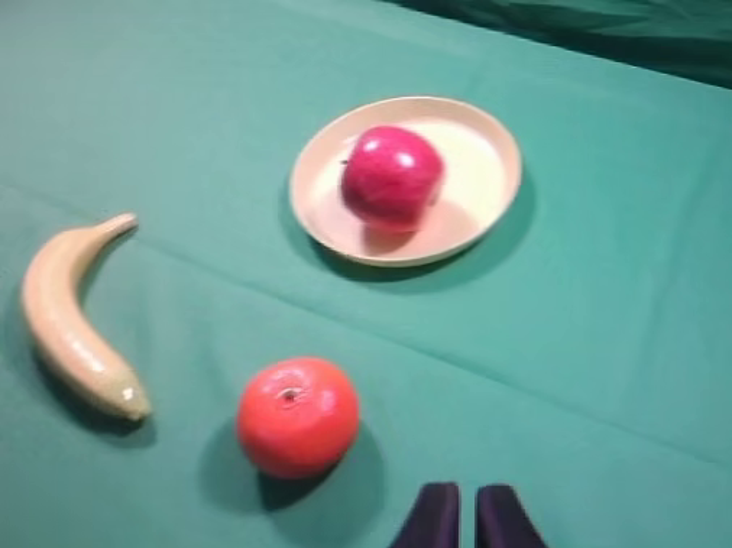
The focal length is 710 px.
(1) How wide is the orange-red fruit at pixel (297, 417), for grasping purposes?
(A) 7.1 cm
(B) 13.5 cm
(C) 25.7 cm
(D) 49.0 cm
Solution: (A)
(2) How wide is the apple at pixel (392, 174), for grasping purposes?
(A) 6.9 cm
(B) 4.6 cm
Solution: (A)
(3) Could you work out the distance between the orange-red fruit at pixel (297, 417) and the banana at pixel (71, 327)?
(A) 13.5 cm
(B) 19.8 cm
Solution: (B)
(4) how far apart the yellow plate at pixel (470, 203) and the apple at pixel (392, 174)
(A) 9.3 cm
(B) 5.2 cm
(C) 16.4 cm
(D) 29.0 cm
Solution: (A)
(5) Nearer to camera: the green cloth at pixel (695, 320), or the orange-red fruit at pixel (297, 417)?
(A) the orange-red fruit
(B) the green cloth
Solution: (A)
